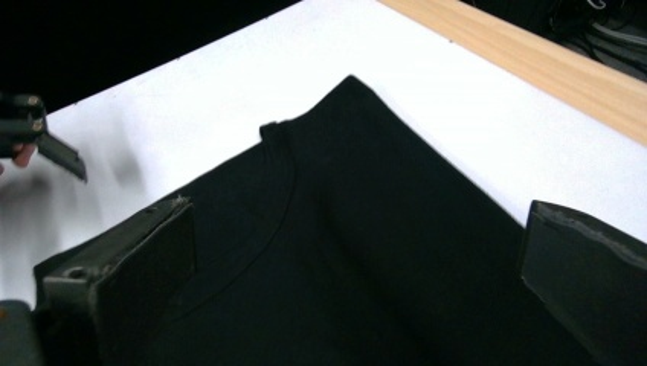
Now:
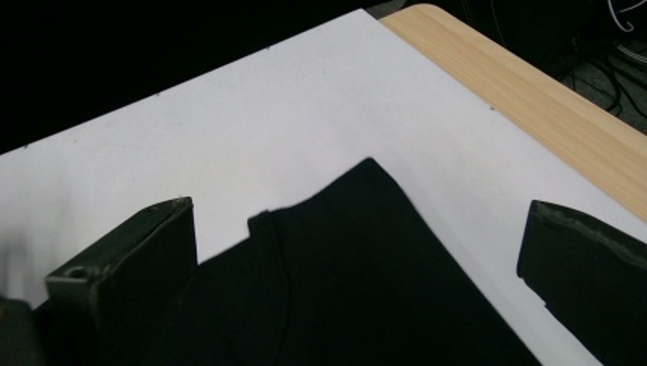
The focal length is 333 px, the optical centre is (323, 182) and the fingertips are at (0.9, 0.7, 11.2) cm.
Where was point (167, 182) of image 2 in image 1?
[193, 117]
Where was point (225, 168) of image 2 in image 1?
[238, 103]
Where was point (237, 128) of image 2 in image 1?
[246, 75]
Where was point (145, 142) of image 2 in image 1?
[172, 92]
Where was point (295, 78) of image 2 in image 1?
[290, 36]
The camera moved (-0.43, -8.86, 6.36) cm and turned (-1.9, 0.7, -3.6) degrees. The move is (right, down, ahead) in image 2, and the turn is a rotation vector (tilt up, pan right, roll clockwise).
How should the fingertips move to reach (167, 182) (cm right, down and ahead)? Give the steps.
Match in image 1: (193, 117)
Lens distortion: small
Corrected for the turn = (193, 117) rotated by (1.9, -0.7, 3.6) degrees = (192, 97)
Disparity in y = 97 - 182 = -85 px
Pixels from centre = 97 - 182 = -85 px
Depth = (focal length * move down - pixels from centre * move ahead) / disparity = (333 * (-8.86) - (-85) * 6.36) / (-85) = (-2950.38 - (-540.6)) / (-85) = -2409.78 / (-85) = 28.4 cm
Right of the camera = (x - centre x) * depth / focal length = (167 - 323) * 28.4 / 333 = -13.3 cm
Down from the camera = (y - centre y) * depth / focal length = (182 - 182) * 28.4 / 333 = 0.0 cm
From the fingertips = (right, down, depth) - fingertips = (-13.3, 0.0, 28.4) - (0.9, 0.7, 11.2) = (-14.2, -0.7, 17.2) cm
If I closed now, would that point be between the fingertips? no
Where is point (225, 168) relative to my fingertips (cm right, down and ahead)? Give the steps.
Match in image 1: (238, 103)
Lens distortion: small
Corrected for the turn = (238, 103) rotated by (1.9, -0.7, 3.6) degrees = (238, 86)
Disparity in y = 86 - 168 = -82 px
Pixels from centre = 86 - 182 = -96 px
Depth = (focal length * move down - pixels from centre * move ahead) / disparity = (333 * (-8.86) - (-96) * 6.36) / (-82) = (-2950.38 - (-610.56)) / (-82) = -2339.82 / (-82) = 28.5 cm
Right of the camera = (x - centre x) * depth / focal length = (225 - 323) * 28.5 / 333 = -8.4 cm
Down from the camera = (y - centre y) * depth / focal length = (168 - 182) * 28.5 / 333 = -1.2 cm
From the fingertips = (right, down, depth) - fingertips = (-8.4, -1.2, 28.5) - (0.9, 0.7, 11.2) = (-9.3, -1.9, 17.3) cm
If I closed now, would that point be between the fingertips? no
